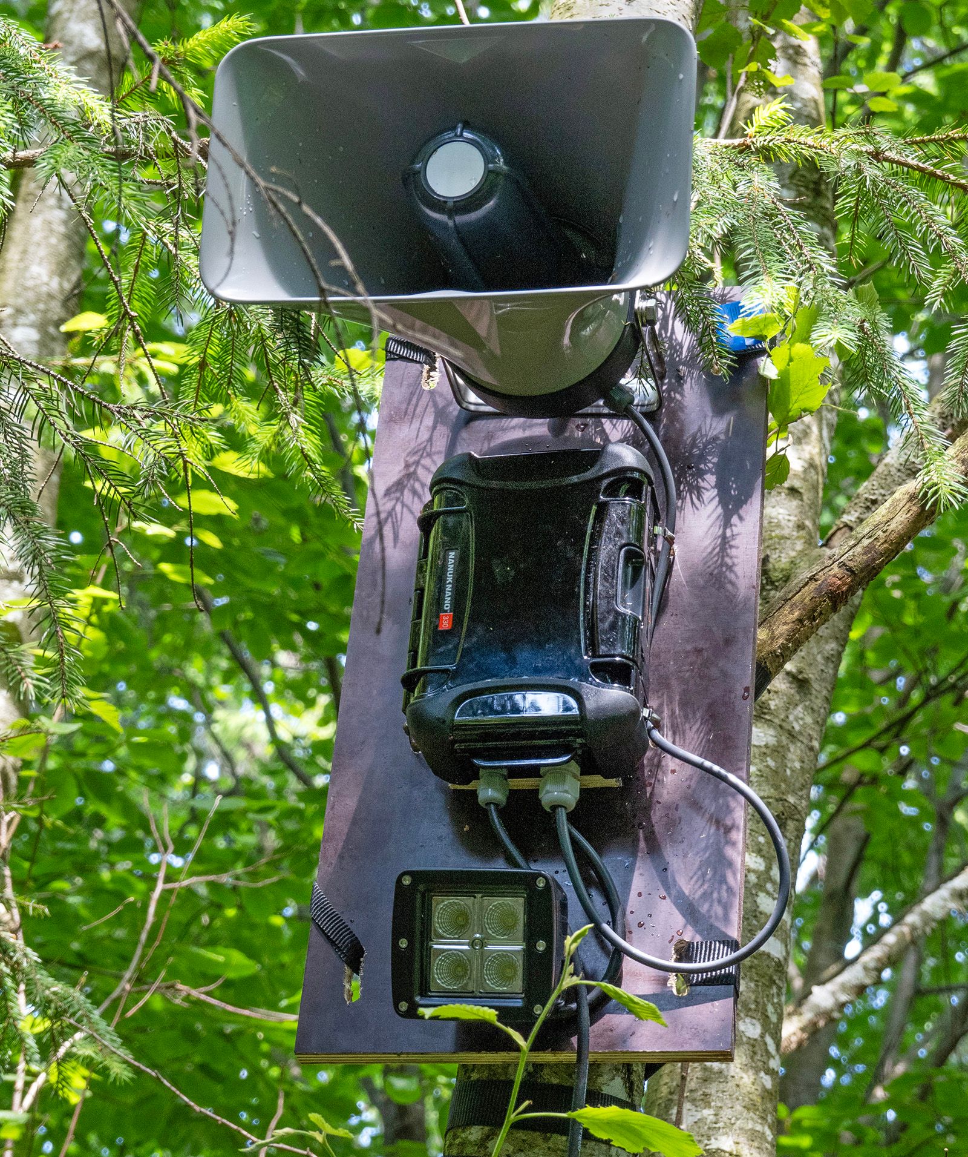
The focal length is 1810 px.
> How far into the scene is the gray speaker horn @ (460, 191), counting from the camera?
about 87.7 cm
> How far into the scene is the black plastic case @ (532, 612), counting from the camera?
about 89.1 cm
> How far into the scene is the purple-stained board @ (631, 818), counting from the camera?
about 89.0 cm
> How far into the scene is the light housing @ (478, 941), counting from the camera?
about 83.3 cm
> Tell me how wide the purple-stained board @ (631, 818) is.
about 20.6 cm
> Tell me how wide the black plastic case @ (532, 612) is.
about 11.7 cm
